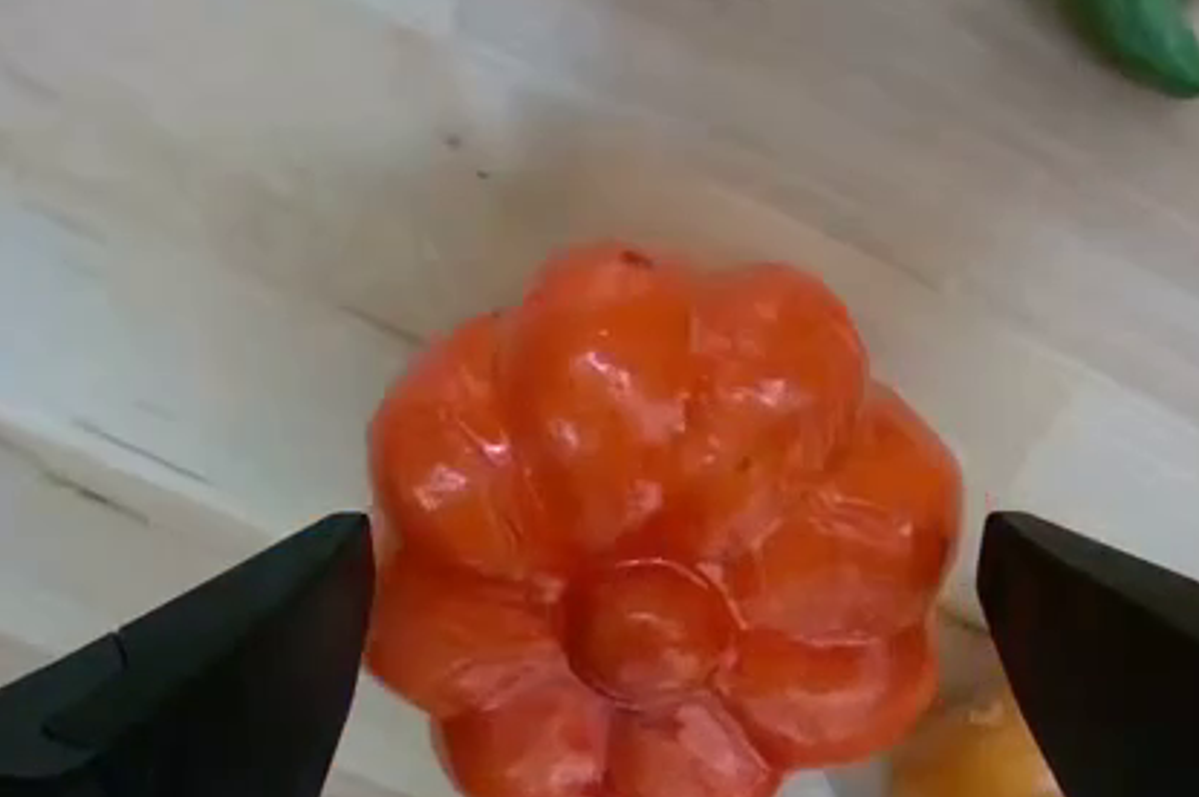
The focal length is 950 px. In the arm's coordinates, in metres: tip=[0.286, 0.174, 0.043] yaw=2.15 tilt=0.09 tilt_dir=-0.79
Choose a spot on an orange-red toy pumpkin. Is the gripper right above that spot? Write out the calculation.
Orange-red toy pumpkin: at (660, 570)
Where the gripper would land: (701, 563)
Gap right in the picture ~ -0.004 m
Gap up in the picture ~ 0.003 m
Picture right, in the arm's axes = (cos(yaw), sin(yaw)) = (cos(2.15), sin(2.15)) = (-0.547, 0.837)
Picture up, in the arm's axes = (-sin(yaw), cos(yaw)) = (-0.837, -0.547)
Move = gap right * picture right + gap up * picture up = -0.004 * (-0.547, 0.837) + 0.003 * (-0.837, -0.547) = (0.000, -0.005) m
New position = tip + move = (0.286, 0.174) + (0.000, -0.005) = (0.286, 0.169) m
Distance to move = sqrt(0.000**2 + (-0.005)**2) = 0.005 m
Lined up (within 0.02 m)? 0.005 < 0.02, so yes
